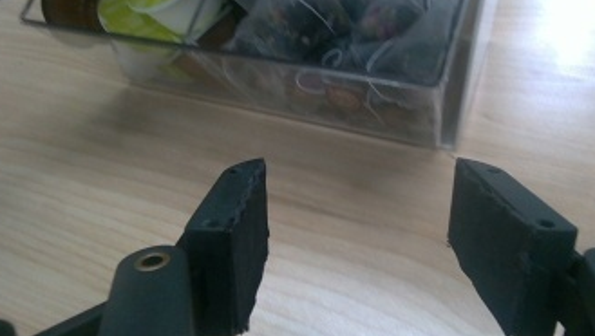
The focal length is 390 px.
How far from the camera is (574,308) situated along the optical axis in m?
0.065

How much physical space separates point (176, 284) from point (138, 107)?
0.886 ft

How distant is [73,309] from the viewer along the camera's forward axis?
7.80 inches

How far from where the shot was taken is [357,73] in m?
0.164

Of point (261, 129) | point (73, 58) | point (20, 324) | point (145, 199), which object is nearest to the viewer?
point (20, 324)

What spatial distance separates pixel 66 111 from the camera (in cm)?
31.8

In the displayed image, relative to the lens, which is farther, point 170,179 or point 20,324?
point 170,179

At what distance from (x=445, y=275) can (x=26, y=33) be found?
48.2 cm

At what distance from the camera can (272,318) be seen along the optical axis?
0.579 feet

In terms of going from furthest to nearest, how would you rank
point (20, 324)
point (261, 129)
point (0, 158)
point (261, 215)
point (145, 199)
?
point (0, 158), point (261, 129), point (145, 199), point (20, 324), point (261, 215)

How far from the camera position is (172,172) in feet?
0.822

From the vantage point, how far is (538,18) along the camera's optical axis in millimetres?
300

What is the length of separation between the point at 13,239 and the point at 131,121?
103 millimetres

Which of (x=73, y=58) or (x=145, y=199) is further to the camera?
(x=73, y=58)

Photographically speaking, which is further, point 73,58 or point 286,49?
point 73,58

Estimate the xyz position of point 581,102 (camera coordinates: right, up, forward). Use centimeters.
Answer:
(17.7, 4.1, 23.1)

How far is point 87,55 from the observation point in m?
0.379

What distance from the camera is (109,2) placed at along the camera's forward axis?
0.240 meters

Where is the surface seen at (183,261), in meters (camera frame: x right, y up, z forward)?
(-0.019, -0.016, 0.069)

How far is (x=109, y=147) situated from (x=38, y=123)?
0.079 meters

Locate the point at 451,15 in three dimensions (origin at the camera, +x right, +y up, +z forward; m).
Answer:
(0.070, 0.070, 0.174)

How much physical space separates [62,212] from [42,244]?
0.022 m

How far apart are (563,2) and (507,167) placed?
202 millimetres
